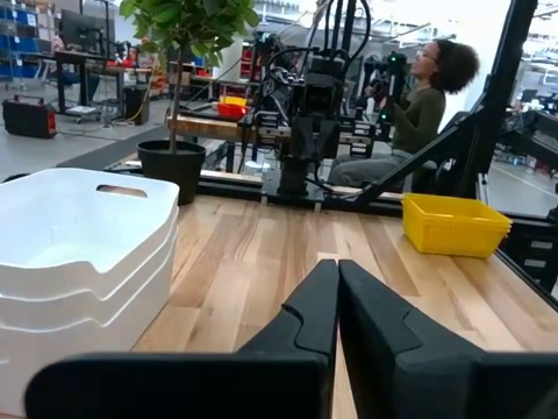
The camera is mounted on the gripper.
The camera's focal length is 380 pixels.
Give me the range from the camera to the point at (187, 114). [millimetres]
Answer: 1964 millimetres.
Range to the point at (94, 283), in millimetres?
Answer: 269 millimetres.
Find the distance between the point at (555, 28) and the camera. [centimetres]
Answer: 426.7 centimetres.
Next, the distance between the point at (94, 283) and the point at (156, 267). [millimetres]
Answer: 100 millimetres.
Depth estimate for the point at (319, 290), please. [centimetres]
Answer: 8.2 centimetres.
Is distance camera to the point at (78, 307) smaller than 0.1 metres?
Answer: No.
